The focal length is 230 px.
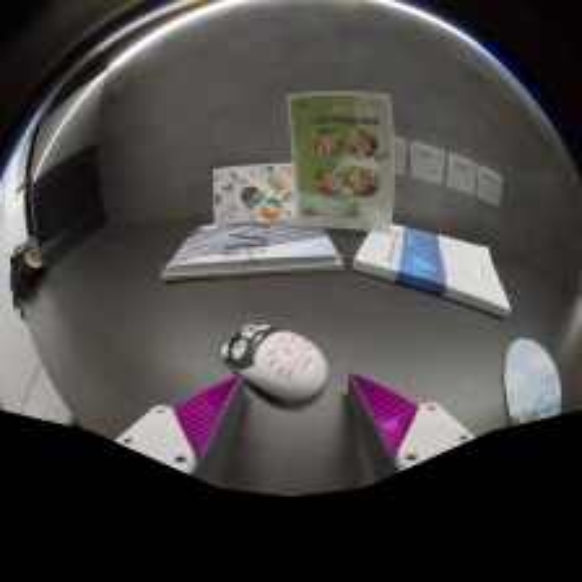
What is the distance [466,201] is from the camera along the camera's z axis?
417 millimetres

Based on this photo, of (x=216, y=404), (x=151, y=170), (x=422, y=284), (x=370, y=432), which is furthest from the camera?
(x=151, y=170)

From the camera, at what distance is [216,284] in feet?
1.119

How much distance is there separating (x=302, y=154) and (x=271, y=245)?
0.690ft

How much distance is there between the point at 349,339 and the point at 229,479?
0.622 feet

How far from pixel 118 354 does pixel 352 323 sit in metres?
0.299

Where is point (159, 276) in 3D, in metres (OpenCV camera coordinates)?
(-0.241, -0.025, 0.367)

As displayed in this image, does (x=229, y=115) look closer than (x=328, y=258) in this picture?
No

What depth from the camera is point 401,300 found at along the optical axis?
11.85 inches

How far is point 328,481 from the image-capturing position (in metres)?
0.120

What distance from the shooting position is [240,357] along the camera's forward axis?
0.646 feet

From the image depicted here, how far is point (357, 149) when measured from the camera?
379mm

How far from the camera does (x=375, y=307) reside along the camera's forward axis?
11.38 inches

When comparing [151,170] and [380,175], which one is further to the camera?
[151,170]

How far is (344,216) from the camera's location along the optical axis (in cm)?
47.0

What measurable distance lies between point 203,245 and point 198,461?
0.421 meters

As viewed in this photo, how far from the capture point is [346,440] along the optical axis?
15.1cm

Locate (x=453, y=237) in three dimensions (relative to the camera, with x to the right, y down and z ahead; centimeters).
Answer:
(43.6, -14.2, 48.5)

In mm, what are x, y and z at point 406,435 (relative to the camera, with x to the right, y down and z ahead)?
(50, 63, 73)

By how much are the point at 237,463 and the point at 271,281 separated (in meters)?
0.256

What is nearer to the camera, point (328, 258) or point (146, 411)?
point (146, 411)

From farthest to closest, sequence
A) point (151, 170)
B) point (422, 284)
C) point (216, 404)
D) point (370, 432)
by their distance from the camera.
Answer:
point (151, 170) > point (422, 284) > point (216, 404) > point (370, 432)

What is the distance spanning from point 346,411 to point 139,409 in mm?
199
